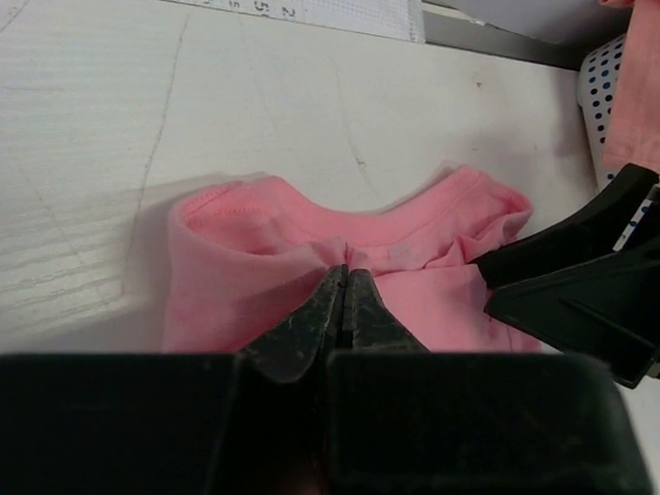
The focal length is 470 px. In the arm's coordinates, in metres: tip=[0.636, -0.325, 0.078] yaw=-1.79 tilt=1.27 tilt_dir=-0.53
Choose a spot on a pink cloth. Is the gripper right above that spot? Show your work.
Pink cloth: pixel (252, 245)
Spot straight below the gripper: (301, 285)
Offset right in the image ≈ -0.014 m
Offset up in the image ≈ 0.014 m
Image right, in the arm's axes = (cos(yaw), sin(yaw)) = (cos(-1.79), sin(-1.79)) = (-0.217, -0.976)
Image up, in the arm's axes = (-sin(yaw), cos(yaw)) = (0.976, -0.217)
Move = offset right · image right + offset up · image up = -0.014 · (-0.217, -0.976) + 0.014 · (0.976, -0.217) = (0.017, 0.011) m
Target = tip + move = (0.636, -0.325) + (0.017, 0.011) = (0.653, -0.314) m
Distance to move = √(0.017² + 0.011²) = 0.02025 m
Lined up (within 0.02 m)? 0.02025 ≥ 0.02, so no
